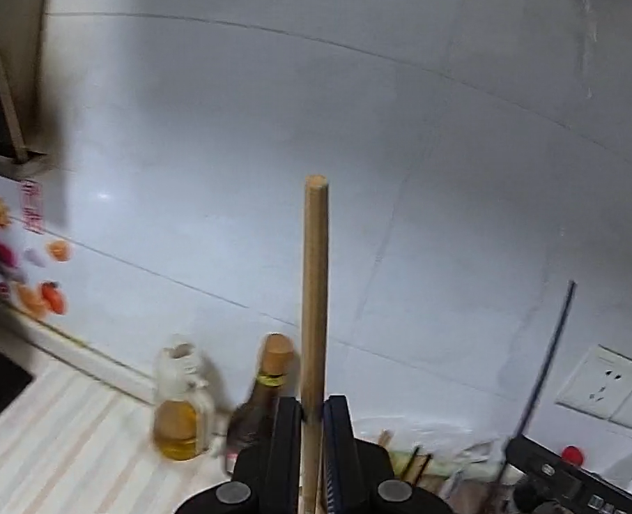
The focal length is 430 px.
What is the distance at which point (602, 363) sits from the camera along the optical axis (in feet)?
1.286

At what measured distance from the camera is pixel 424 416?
0.489 metres

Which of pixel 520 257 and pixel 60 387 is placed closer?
pixel 520 257

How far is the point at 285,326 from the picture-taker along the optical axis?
18.95 inches

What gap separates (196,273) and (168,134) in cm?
16.3

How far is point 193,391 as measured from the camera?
1.513 ft

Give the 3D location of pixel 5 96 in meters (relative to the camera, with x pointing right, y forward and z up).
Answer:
(-0.306, 0.319, 0.169)

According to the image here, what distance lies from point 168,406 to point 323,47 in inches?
17.04

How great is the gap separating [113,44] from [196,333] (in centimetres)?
36.3

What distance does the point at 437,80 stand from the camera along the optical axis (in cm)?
33.3

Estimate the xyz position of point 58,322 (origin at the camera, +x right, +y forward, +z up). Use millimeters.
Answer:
(-417, 591, -98)

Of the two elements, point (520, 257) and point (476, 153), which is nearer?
point (476, 153)

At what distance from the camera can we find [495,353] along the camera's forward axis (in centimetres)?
43.0

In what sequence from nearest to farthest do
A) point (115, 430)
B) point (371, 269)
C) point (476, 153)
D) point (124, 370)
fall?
point (476, 153) → point (371, 269) → point (115, 430) → point (124, 370)

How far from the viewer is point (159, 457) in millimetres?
513

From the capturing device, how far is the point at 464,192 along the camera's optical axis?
36.9 cm

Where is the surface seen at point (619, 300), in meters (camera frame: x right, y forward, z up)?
(0.321, 0.366, -0.038)

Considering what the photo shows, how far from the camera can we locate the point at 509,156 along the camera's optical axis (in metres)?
0.344

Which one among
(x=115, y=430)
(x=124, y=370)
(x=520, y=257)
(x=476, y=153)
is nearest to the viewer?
(x=476, y=153)

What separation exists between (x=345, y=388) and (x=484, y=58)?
39.4 centimetres

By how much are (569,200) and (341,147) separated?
0.219m

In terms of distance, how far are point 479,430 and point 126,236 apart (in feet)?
1.610

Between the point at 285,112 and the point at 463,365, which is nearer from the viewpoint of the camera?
the point at 285,112
